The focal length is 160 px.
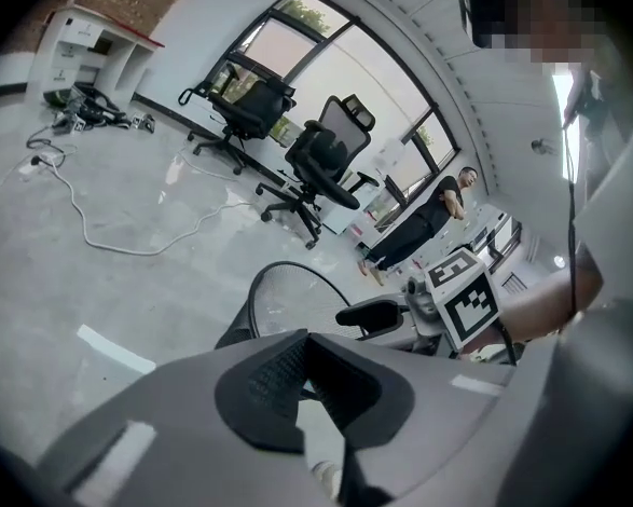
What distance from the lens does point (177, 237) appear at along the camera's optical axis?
424 millimetres

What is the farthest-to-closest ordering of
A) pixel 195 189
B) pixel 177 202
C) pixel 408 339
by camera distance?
1. pixel 195 189
2. pixel 177 202
3. pixel 408 339

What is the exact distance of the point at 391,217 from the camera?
9.304 ft

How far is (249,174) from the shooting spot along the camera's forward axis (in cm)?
147.8

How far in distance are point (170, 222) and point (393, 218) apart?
10.200 feet

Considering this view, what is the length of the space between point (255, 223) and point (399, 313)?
82.8 centimetres

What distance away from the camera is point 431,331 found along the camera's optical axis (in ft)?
0.454

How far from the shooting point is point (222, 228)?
0.630 metres

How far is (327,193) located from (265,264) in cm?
57.7

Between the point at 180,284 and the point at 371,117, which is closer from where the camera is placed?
the point at 180,284

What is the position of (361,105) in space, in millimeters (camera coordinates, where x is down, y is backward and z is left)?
(-1277, -1083, -408)

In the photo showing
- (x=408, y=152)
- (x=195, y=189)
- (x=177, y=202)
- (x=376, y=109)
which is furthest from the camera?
(x=408, y=152)

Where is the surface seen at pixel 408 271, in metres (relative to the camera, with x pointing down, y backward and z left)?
(0.275, -2.321, -1.411)

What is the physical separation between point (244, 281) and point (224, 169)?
42.94 inches

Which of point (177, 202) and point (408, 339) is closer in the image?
point (408, 339)

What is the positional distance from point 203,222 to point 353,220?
1.829 metres

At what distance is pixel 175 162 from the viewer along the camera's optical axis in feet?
2.254

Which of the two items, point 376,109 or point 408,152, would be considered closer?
point 376,109

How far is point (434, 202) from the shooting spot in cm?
139.2

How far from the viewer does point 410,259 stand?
7.660 ft

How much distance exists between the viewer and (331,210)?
1960 mm

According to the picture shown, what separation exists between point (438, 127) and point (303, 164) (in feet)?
9.763

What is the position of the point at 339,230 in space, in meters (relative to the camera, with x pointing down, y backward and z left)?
(-0.302, -2.087, -0.296)
